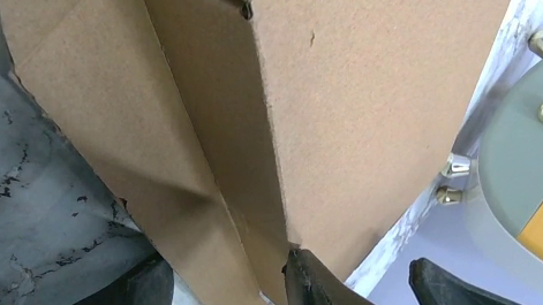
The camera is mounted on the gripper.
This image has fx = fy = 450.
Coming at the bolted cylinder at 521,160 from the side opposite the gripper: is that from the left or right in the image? Right
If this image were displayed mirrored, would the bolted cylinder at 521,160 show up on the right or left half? Left
